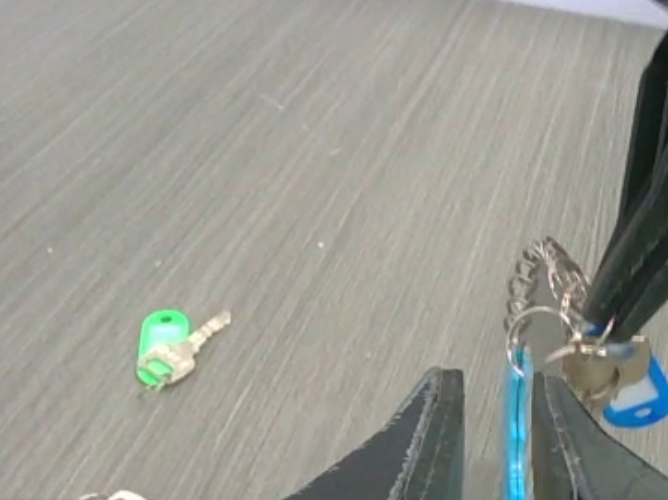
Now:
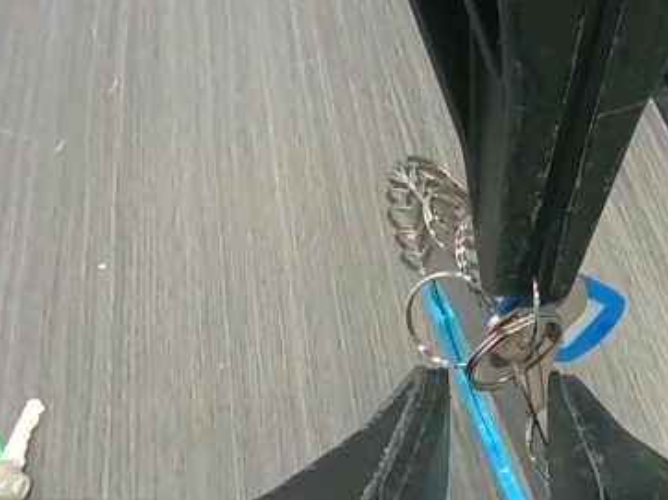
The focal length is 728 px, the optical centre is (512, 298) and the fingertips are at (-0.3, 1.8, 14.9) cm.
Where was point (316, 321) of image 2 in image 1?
[454, 357]
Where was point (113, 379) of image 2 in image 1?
[287, 325]
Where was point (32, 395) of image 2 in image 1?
[227, 308]
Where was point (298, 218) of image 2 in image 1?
[478, 277]
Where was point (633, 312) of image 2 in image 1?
out of view
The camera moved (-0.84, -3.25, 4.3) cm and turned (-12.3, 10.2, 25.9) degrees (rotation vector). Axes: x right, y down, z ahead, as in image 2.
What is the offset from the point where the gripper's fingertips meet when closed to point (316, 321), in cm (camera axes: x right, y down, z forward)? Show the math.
Same point in image 1: (454, 357)
Lens distortion: small
With the camera's turn undone = (454, 357) rotated by (12.3, -10.2, -25.9) degrees = (322, 254)
Disparity in y = 254 - 321 = -67 px
Pixels from centre = 254 - 298 = -44 px
Depth = (focal length * move down - pixels from centre * move ahead) / disparity = (728 * (-3.25) - (-44) * 4.3) / (-67) = (-2366 - (-189.2)) / (-67) = -2176.8 / (-67) = 32.5 cm
Right of the camera = (x - centre x) * depth / focal length = (316 - 512) * 32.5 / 728 = -8.8 cm
Down from the camera = (y - centre y) * depth / focal length = (321 - 298) * 32.5 / 728 = 1.0 cm
From the fingertips = (right, down, depth) - fingertips = (-8.8, 1.0, 32.5) - (-0.3, 1.8, 14.9) = (-8.5, -0.8, 17.6) cm
Would closing now pinch that exact spot? no
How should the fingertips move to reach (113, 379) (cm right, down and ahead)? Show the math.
Same point in image 1: (287, 325)
Lens distortion: small
With the camera's turn undone = (287, 325) rotated by (12.3, -10.2, -25.9) degrees = (141, 303)
Disparity in y = 303 - 379 = -76 px
Pixels from centre = 303 - 298 = 5 px
Depth = (focal length * move down - pixels from centre * move ahead) / disparity = (728 * (-3.25) - 5 * 4.3) / (-76) = (-2366 - 21.5) / (-76) = -2387.5 / (-76) = 31.4 cm
Right of the camera ~ -17.4 cm
Down from the camera ~ 3.5 cm
From the fingertips = (right, down, depth) - fingertips = (-17.4, 3.5, 31.4) - (-0.3, 1.8, 14.9) = (-17.1, 1.7, 16.5) cm
Would closing now pinch that exact spot? no
